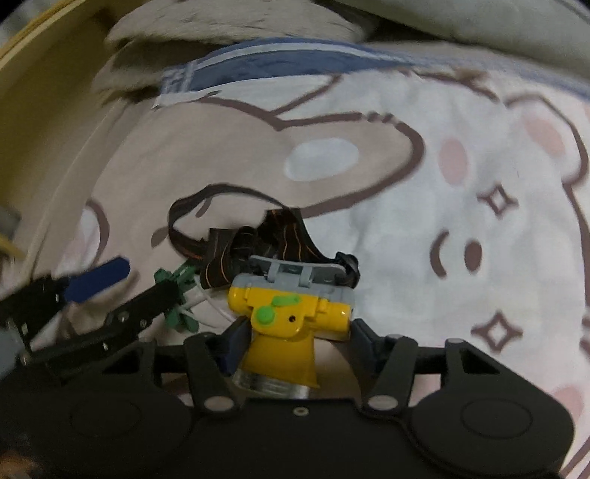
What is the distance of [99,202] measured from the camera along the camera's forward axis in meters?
0.247

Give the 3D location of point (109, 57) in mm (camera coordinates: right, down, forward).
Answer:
(-551, -547, 554)

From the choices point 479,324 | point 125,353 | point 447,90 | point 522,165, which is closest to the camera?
point 125,353

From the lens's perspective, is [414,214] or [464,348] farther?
[414,214]

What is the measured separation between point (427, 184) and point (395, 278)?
0.078 meters

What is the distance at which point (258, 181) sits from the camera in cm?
23.6

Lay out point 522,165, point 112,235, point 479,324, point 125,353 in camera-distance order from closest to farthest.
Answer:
point 125,353
point 479,324
point 522,165
point 112,235

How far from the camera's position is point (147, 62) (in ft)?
1.209

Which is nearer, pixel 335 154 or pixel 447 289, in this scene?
pixel 447 289

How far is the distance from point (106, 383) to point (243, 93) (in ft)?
1.043

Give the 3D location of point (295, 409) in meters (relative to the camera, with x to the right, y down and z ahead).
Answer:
(0.000, 0.037, 0.053)

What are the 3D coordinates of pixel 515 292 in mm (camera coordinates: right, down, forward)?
(144, 33, 138)

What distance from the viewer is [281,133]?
0.834ft

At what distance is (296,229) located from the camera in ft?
0.484

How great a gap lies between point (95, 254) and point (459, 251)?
1.057 ft

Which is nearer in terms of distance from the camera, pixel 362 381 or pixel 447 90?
pixel 362 381

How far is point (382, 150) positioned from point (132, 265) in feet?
0.774

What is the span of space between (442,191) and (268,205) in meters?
0.137

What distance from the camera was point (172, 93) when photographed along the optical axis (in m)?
0.339

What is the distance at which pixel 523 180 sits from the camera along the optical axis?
16.4 centimetres

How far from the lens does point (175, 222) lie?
0.767 feet

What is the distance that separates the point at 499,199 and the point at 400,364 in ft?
0.562

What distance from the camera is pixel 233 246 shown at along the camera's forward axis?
162mm
